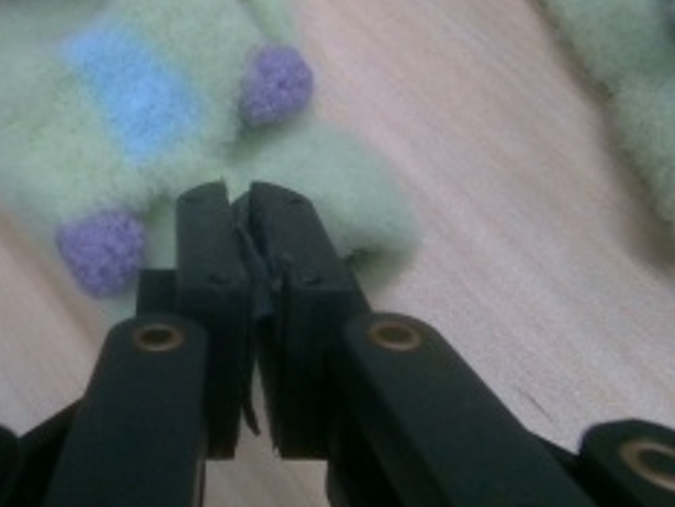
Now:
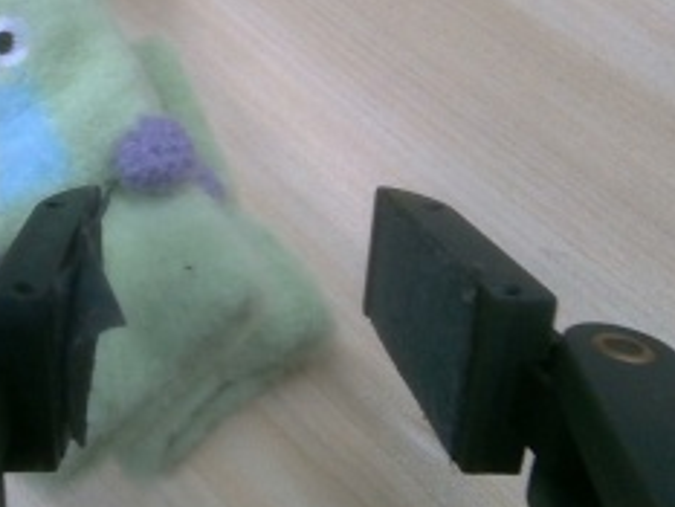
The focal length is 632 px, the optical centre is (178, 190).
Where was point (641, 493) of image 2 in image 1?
on the gripper
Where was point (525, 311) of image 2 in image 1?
on the gripper
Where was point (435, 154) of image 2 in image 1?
[547, 91]
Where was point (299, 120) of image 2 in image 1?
[390, 38]
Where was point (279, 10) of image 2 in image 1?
out of view
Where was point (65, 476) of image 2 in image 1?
hidden
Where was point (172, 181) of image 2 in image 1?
moved
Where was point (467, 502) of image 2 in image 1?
hidden
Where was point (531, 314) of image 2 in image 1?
on the gripper
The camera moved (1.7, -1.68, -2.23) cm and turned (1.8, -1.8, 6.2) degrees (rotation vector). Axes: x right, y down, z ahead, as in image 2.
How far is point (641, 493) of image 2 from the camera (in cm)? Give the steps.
Same point in image 1: it moves with the camera, so can't triangulate
Estimated depth ≈ 5.0 cm
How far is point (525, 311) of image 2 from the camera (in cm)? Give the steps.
Same point in image 1: it moves with the camera, so can't triangulate
Estimated depth ≈ 6.9 cm
